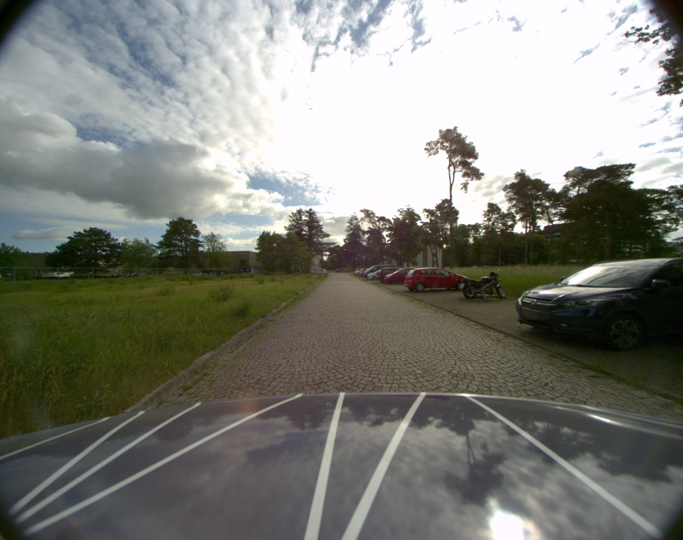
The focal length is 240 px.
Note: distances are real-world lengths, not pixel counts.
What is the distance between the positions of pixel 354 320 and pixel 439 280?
8896 mm

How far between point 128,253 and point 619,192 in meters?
121

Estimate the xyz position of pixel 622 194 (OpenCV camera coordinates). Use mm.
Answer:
(44647, -12512, 38306)

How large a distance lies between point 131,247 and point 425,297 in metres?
95.6

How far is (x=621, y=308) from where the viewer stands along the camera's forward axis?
4.16 metres

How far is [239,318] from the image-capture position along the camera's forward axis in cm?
698

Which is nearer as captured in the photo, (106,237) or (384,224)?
(384,224)

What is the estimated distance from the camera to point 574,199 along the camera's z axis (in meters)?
48.5

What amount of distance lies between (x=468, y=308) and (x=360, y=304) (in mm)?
4257

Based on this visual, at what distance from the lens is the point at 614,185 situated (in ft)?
138

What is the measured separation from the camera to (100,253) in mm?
74215

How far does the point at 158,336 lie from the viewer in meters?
4.71

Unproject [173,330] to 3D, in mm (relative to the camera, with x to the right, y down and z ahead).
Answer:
(-3430, 1170, 4853)

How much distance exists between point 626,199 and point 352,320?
2176 inches

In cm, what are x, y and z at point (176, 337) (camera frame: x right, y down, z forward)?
(-296, 116, 429)

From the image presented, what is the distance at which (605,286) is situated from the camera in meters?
5.64

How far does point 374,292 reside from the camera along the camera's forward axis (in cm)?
1596

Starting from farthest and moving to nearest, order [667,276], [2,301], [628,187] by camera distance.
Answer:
1. [628,187]
2. [2,301]
3. [667,276]

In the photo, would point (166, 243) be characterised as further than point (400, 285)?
Yes

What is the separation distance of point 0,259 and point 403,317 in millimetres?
130323

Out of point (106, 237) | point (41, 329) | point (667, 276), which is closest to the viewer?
point (667, 276)

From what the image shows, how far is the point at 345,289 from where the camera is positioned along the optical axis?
1809 centimetres

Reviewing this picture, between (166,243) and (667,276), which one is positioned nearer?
(667,276)
